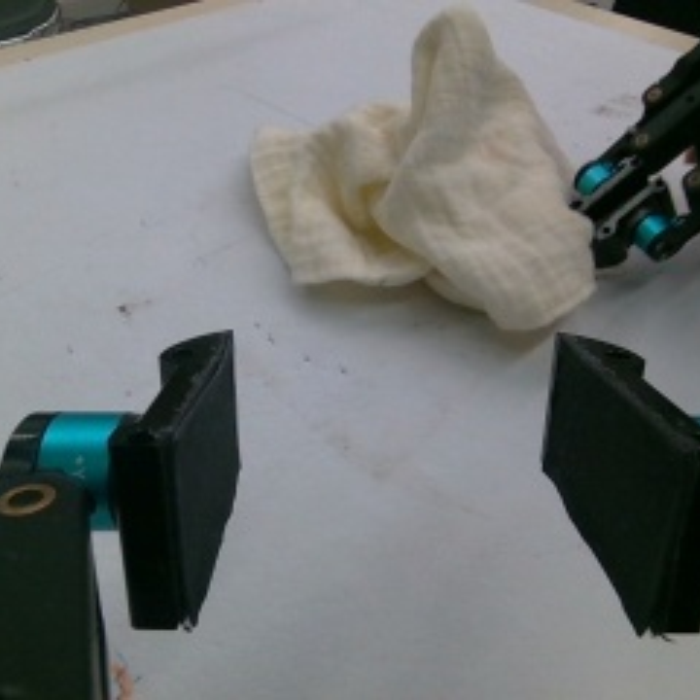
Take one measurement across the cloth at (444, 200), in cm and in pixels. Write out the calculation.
True span ≈ 11.6 cm
Edges: (317, 284), (549, 132)
Span in pixels = √((549 − 317)² + (284 − 132)²) = 277 px
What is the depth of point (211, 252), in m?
0.278
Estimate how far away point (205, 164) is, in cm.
33.1
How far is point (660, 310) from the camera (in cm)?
27.1
